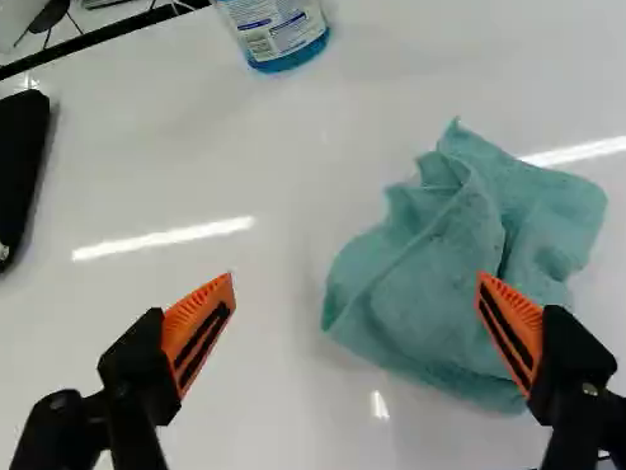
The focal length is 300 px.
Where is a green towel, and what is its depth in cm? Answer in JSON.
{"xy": [479, 208], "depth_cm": 21.8}
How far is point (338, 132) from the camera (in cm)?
33.1
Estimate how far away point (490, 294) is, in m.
0.16
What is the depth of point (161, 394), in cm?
11.3
